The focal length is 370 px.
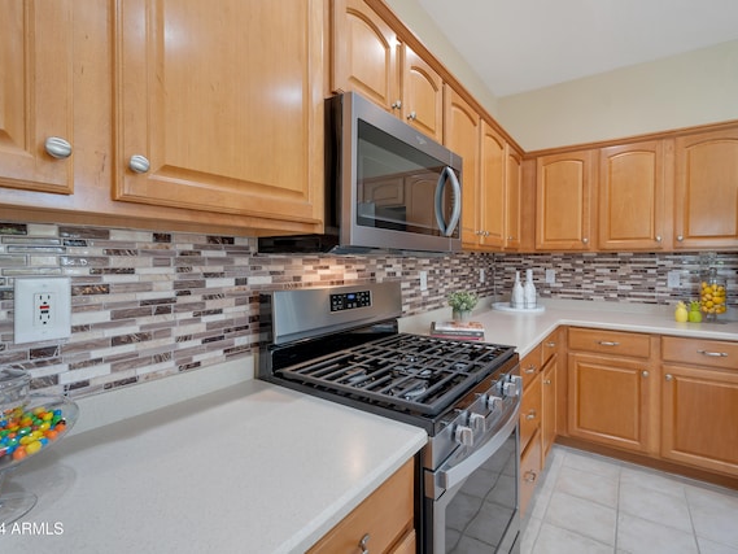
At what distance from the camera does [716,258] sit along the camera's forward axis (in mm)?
2375

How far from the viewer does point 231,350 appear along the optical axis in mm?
1170

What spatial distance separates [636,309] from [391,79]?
8.22 ft

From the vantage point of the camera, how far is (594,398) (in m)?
2.34

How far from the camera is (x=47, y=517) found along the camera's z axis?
58 centimetres

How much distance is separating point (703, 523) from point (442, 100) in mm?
2381

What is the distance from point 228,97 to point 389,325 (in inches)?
45.7

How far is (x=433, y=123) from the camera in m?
1.58

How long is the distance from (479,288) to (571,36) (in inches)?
70.7

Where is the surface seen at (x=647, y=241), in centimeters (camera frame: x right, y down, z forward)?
(185, -23, 238)

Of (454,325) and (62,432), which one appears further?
(454,325)

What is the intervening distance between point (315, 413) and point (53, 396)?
525mm

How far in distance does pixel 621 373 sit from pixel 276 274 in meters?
2.20

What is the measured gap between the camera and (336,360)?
1306mm

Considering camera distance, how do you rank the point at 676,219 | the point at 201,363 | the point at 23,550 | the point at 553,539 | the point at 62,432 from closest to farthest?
the point at 23,550, the point at 62,432, the point at 201,363, the point at 553,539, the point at 676,219

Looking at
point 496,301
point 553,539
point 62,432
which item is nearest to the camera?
point 62,432

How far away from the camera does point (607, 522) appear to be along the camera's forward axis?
69.6 inches

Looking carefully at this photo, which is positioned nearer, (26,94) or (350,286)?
(26,94)

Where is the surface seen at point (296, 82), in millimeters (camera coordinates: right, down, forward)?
(-180, -489, 943)

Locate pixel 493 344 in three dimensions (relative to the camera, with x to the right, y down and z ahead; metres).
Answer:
(0.53, 0.29, 1.56)

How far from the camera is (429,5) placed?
7.03 ft

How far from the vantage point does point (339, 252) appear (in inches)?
45.2

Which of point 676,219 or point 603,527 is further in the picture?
point 676,219
